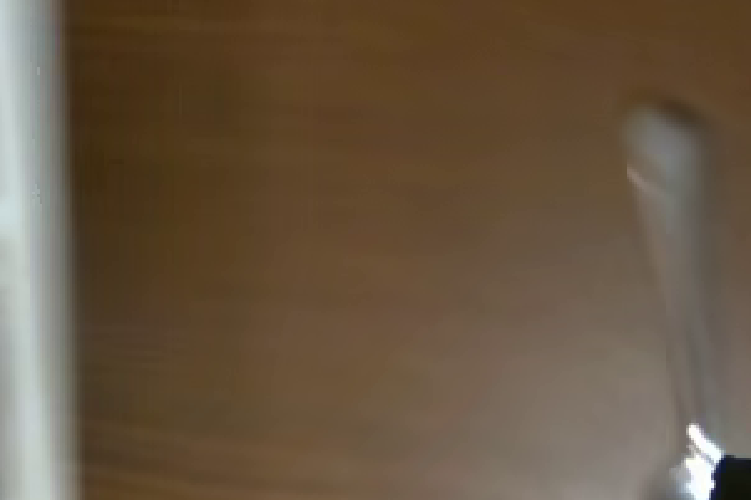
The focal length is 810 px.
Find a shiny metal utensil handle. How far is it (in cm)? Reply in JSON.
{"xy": [665, 143], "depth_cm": 26.4}
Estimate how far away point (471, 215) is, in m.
0.28
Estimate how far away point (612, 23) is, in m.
0.26
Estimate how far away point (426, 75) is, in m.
0.27
